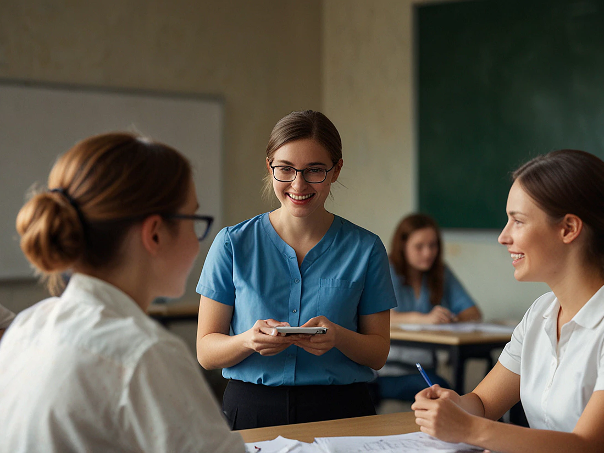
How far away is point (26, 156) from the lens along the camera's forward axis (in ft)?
16.3

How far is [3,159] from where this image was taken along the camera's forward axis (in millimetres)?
4900

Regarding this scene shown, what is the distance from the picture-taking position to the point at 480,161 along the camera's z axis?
18.0 ft

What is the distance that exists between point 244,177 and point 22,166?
69.7 inches

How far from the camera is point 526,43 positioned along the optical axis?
5.26m

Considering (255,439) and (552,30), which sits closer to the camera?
(255,439)

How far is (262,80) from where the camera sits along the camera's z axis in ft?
20.2

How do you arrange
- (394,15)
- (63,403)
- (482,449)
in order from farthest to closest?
(394,15) → (482,449) → (63,403)

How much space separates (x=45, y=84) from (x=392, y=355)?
294 centimetres

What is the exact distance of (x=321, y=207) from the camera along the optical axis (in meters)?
2.14

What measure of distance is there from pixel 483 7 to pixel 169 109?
245cm

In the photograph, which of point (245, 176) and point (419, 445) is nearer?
point (419, 445)

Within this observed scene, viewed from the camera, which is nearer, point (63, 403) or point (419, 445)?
point (63, 403)

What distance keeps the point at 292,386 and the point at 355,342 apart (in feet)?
0.71

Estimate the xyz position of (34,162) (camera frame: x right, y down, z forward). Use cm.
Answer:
(-179, -43, 502)

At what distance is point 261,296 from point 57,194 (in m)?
0.93

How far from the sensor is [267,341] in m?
1.84

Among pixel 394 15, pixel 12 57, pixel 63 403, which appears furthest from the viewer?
pixel 394 15

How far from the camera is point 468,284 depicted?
5638 mm

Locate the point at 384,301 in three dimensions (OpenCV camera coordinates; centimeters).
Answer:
(24, 21, 211)

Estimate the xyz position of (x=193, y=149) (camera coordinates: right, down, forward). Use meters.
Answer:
(-0.84, -0.59, 5.75)

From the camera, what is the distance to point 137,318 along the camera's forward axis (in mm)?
1179

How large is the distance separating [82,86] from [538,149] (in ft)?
10.5
